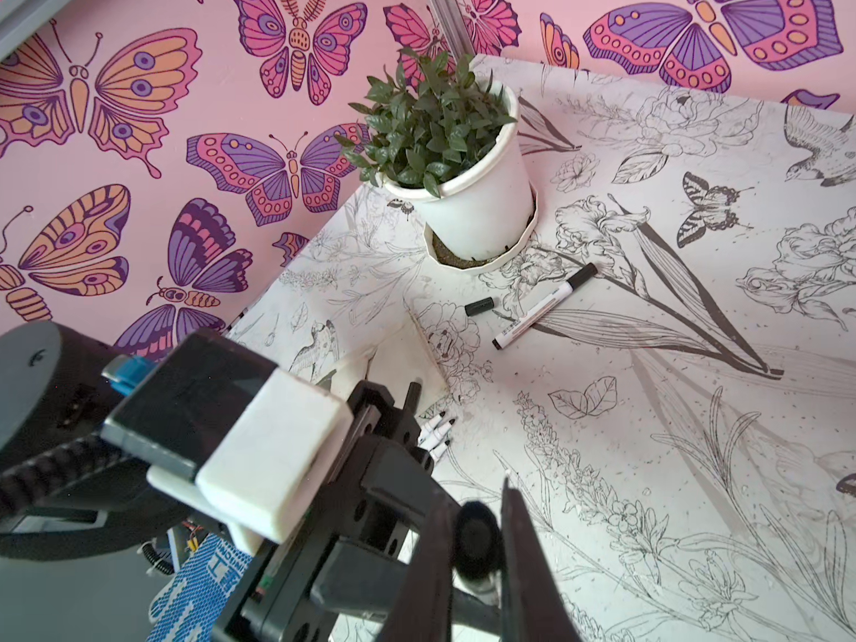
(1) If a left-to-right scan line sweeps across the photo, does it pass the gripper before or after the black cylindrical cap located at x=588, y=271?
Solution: before
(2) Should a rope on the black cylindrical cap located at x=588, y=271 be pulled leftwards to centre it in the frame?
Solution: yes
